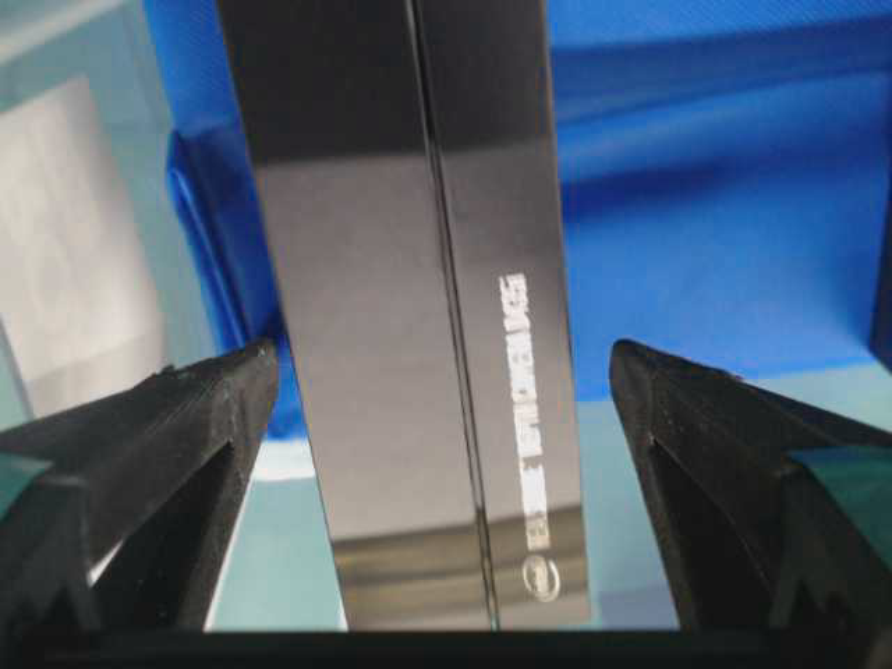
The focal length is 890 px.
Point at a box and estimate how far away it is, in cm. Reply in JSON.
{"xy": [418, 350], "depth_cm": 16.8}
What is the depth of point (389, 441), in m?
0.175
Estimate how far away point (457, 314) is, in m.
0.167
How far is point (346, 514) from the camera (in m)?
0.182
